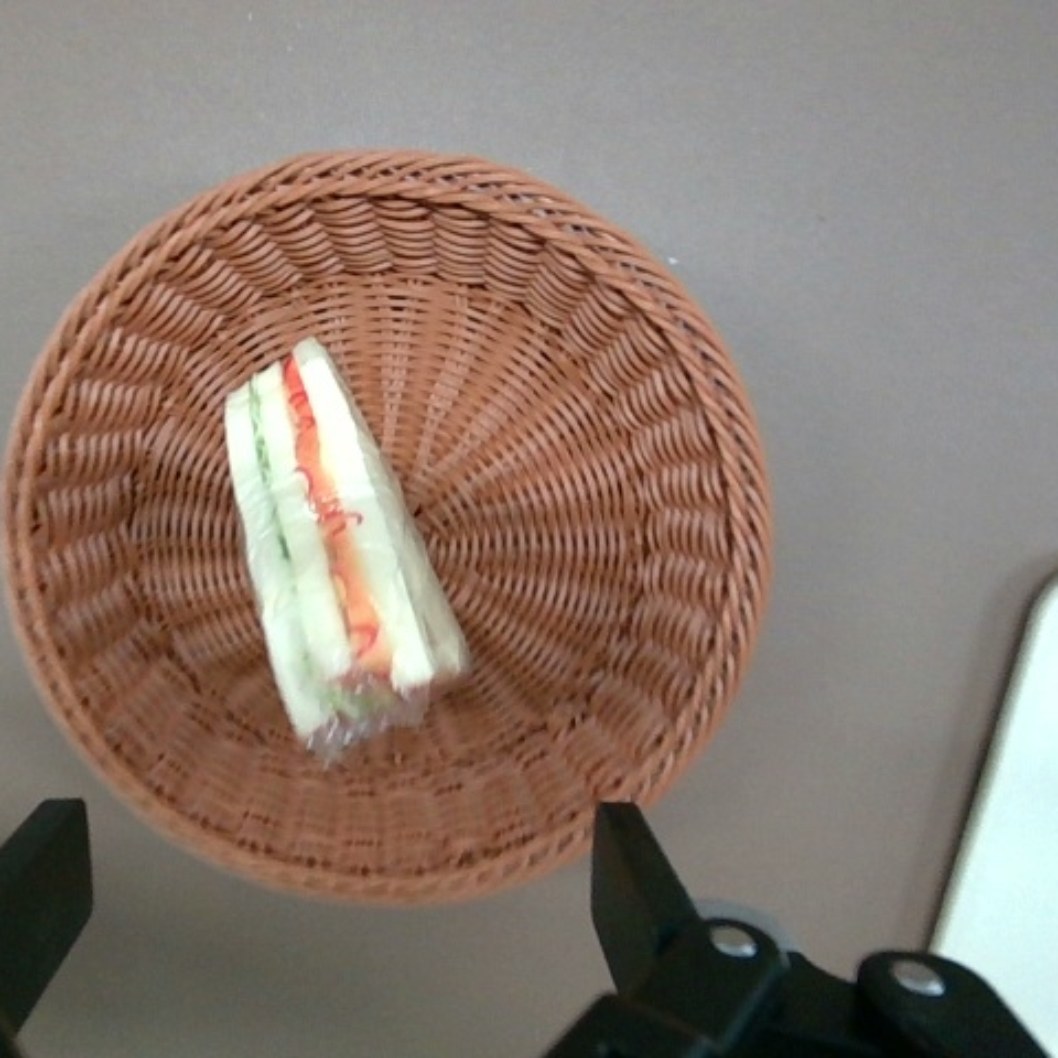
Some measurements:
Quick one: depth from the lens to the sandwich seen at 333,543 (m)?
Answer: 0.281
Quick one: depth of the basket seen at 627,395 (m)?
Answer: 0.345
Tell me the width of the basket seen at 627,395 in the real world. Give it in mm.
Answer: 289
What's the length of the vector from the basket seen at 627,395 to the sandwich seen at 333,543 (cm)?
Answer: 14.2
